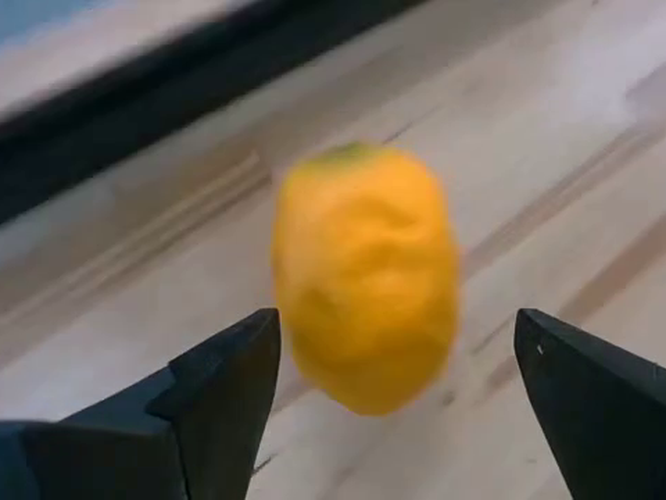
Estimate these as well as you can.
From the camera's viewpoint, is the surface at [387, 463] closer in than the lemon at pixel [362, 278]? No.
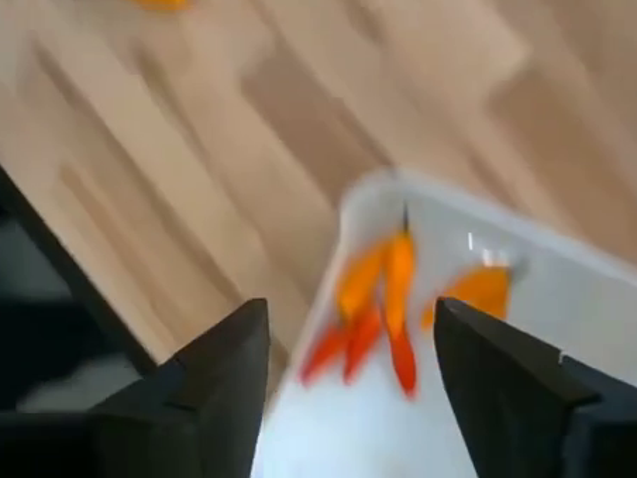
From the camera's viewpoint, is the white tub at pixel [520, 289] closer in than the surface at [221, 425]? No.
